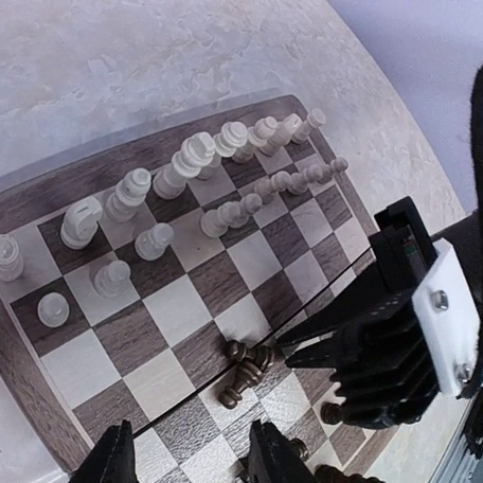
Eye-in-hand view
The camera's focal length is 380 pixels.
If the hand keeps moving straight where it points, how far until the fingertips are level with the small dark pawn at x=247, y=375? 3.5 inches
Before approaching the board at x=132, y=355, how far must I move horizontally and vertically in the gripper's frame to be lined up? 1.1 inches to the left, 1.6 inches down
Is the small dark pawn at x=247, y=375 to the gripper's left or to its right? right
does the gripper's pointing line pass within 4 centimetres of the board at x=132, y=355 nope
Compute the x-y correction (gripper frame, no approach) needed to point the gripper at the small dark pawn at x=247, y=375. 1.3 inches to the right, 2.4 inches down
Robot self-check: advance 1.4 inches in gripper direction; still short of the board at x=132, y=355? yep
